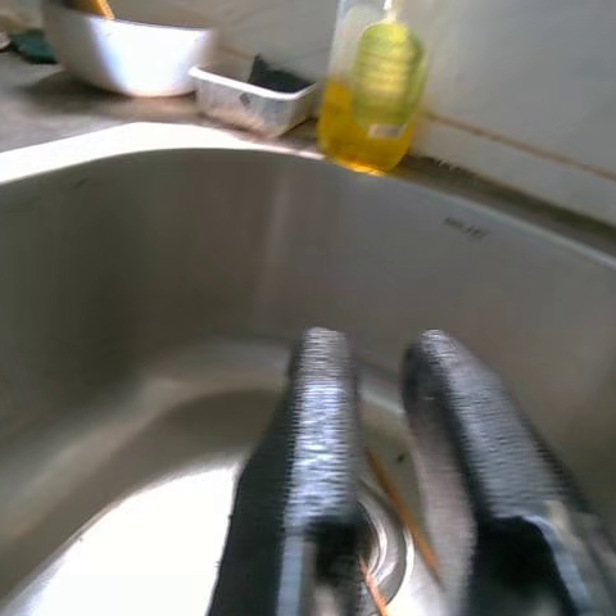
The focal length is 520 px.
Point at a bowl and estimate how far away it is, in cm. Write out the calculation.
Pixel: (135, 58)
Edges: (48, 39), (193, 66)
Span in pixels = sqrt((193 - 48)^2 + (66 - 39)^2) = 147 px
Actual span ≈ 10.5 cm
Depth = focal length * actual span / span in pixels = 520 * 10.5 / 147 = 37.1 cm
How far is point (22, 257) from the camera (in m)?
0.27
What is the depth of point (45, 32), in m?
0.38
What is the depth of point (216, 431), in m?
0.40
